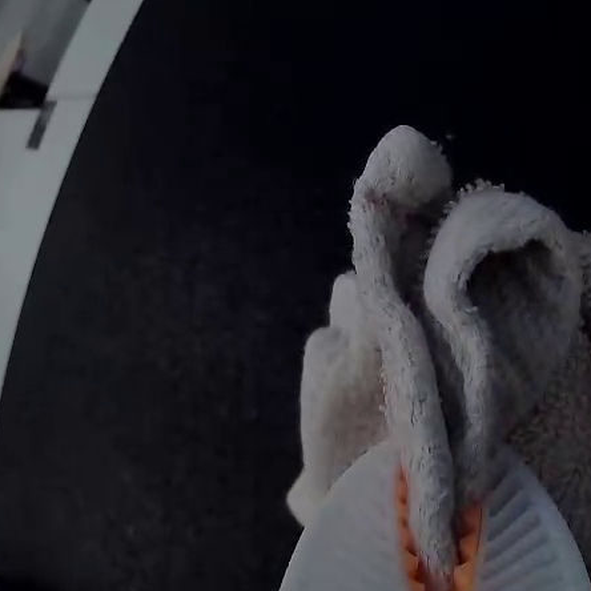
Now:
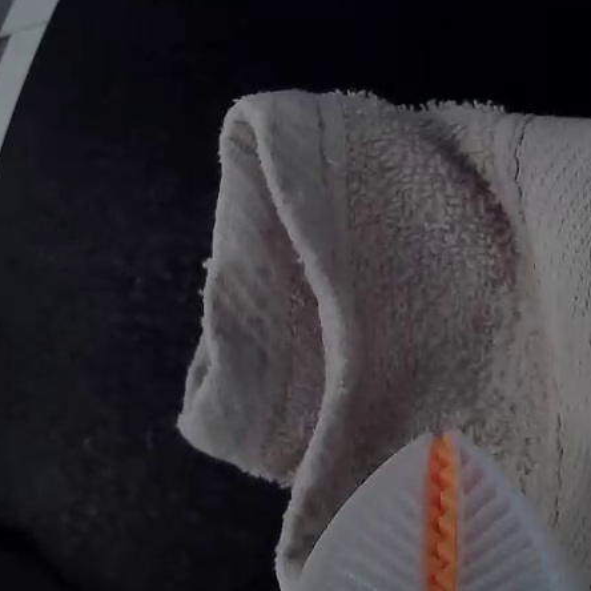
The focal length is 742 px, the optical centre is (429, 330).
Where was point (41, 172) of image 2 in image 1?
[89, 257]
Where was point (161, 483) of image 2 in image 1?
[202, 576]
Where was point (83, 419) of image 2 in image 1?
[127, 506]
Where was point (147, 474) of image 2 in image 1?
[188, 566]
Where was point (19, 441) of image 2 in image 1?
[63, 514]
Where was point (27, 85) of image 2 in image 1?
[74, 163]
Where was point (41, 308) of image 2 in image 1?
[88, 393]
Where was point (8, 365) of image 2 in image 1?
[54, 441]
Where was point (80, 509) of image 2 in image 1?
[122, 587]
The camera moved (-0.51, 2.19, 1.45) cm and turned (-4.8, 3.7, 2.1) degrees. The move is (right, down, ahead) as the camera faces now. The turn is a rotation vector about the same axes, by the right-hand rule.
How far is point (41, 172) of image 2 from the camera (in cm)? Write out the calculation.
Same point in image 1: (89, 257)
Lens distortion: too large to triangulate
Estimated depth ≈ 33.6 cm
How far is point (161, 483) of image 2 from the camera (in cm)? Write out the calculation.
Same point in image 1: (202, 576)
Lens distortion: too large to triangulate
Estimated depth ≈ 24.7 cm
